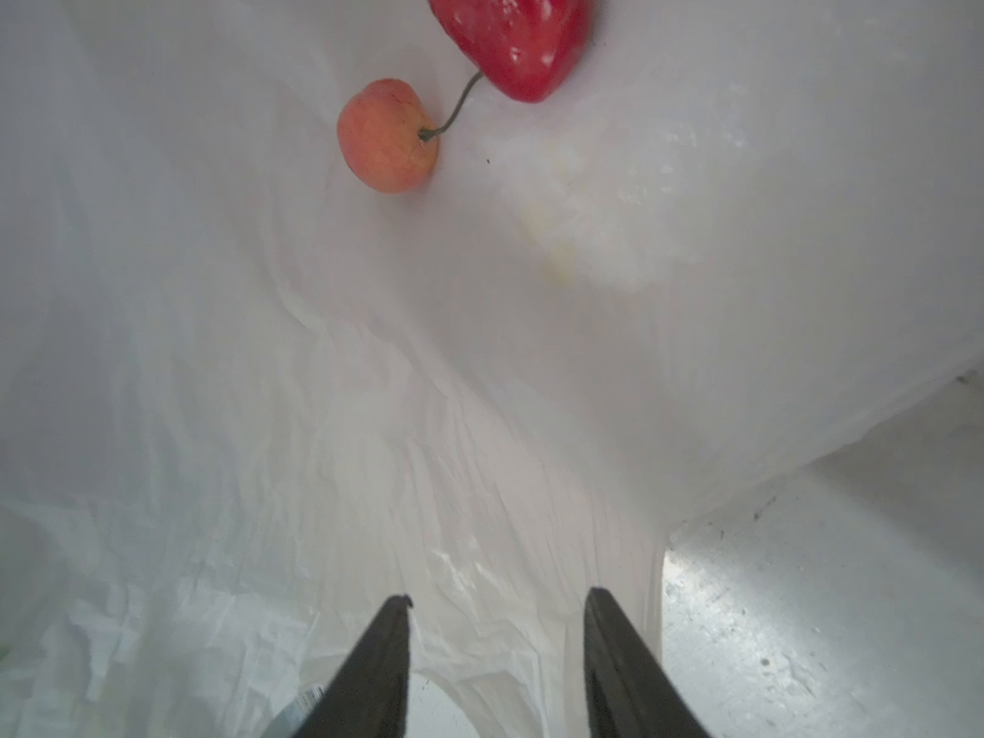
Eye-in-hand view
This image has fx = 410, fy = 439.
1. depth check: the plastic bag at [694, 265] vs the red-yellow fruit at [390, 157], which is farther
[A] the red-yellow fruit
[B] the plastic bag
A
